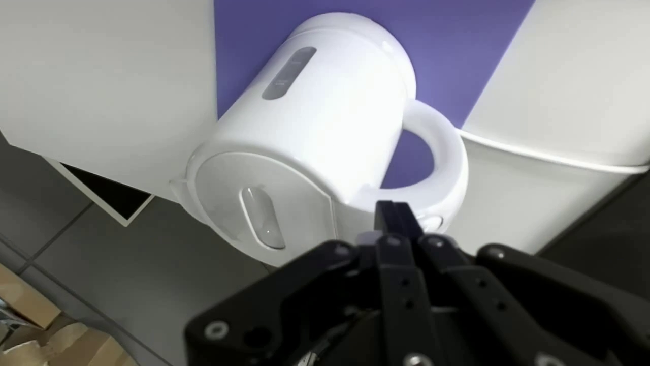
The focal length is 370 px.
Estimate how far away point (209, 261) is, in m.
1.633
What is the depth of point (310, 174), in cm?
20.6
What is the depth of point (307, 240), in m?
0.241
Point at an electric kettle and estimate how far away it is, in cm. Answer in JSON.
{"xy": [325, 122], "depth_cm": 22.4}
